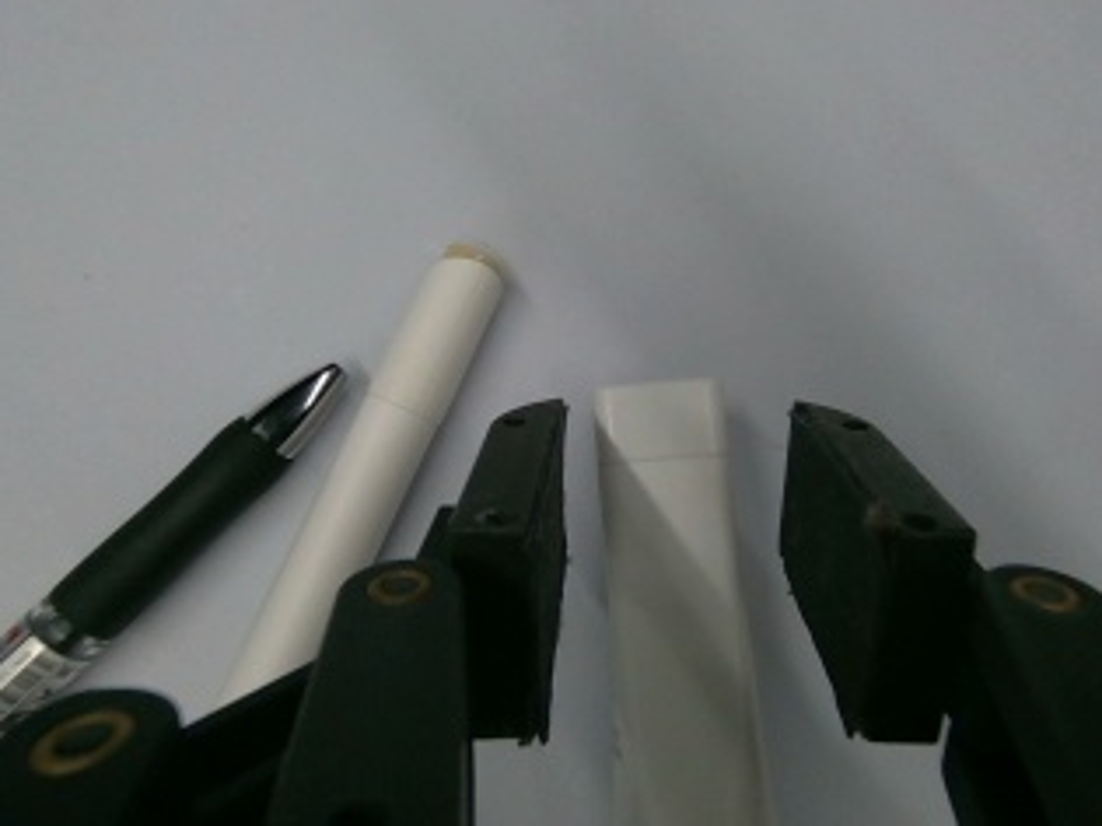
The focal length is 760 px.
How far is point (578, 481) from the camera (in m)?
0.125
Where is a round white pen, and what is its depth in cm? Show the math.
Pixel: (372, 460)
Opposite edges: (331, 466), (403, 502)
Span in pixels = √((403 - 331)² + (502 - 466)²) = 80 px
Real span ≈ 1.3 cm
Depth = focal length × real span / span in pixels = 760 × 1.3 / 80 = 12.3 cm
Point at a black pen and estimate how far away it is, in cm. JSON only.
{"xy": [159, 551], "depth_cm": 11.7}
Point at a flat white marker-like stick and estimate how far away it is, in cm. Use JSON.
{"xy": [666, 582], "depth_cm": 9.3}
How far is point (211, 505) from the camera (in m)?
0.119
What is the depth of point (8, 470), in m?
0.127
